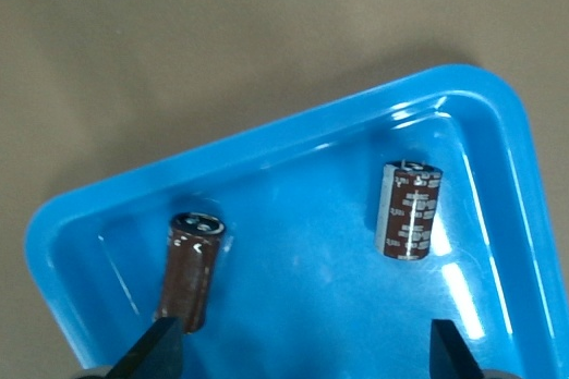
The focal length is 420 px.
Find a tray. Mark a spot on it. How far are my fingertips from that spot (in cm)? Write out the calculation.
Where the fingertips would meet: pixel (306, 341), depth ≈ 16.4 cm
Tray: pixel (313, 335), depth ≈ 25.8 cm
Ahead = object depth - fingertip depth = 25.8 - 16.4 = 9.4 cm
Right of the fingertips ≈ -0.1 cm
Down from the fingertips ≈ 3.2 cm
Straight-line distance = √(ahead² + right² + down²) = √(9.4² + (-0.1)² + 3.2²) = 9.9 cm
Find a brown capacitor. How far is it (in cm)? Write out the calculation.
Pixel: (194, 232)
Opposite edges: (166, 267), (210, 276)
Span in pixels = √((210 - 166)² + (276 - 267)²) = 45 px
Real span ≈ 2.4 cm
Distance = focal length × real span / span in pixels = 420 × 2.4 / 45 = 22.4 cm
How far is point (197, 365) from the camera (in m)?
0.263
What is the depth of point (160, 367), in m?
0.133
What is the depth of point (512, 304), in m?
0.248
